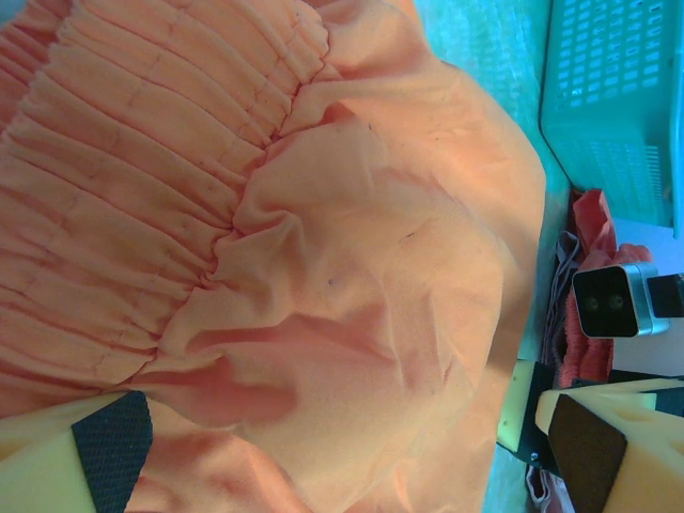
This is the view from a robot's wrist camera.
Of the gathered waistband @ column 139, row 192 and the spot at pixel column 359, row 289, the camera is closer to the gathered waistband @ column 139, row 192.
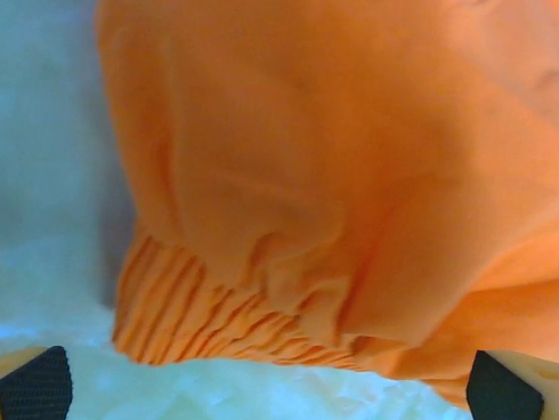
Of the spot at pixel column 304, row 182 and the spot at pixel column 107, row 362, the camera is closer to the spot at pixel column 304, row 182.
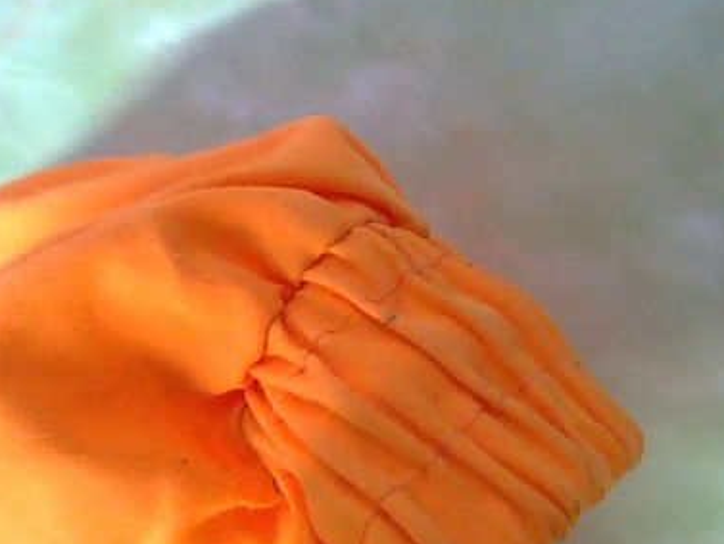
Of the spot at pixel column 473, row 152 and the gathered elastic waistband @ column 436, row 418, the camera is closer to the gathered elastic waistband @ column 436, row 418.
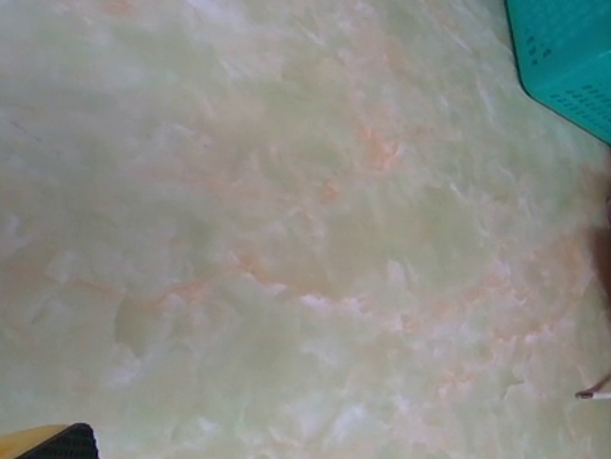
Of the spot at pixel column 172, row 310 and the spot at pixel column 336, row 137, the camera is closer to the spot at pixel column 172, row 310.
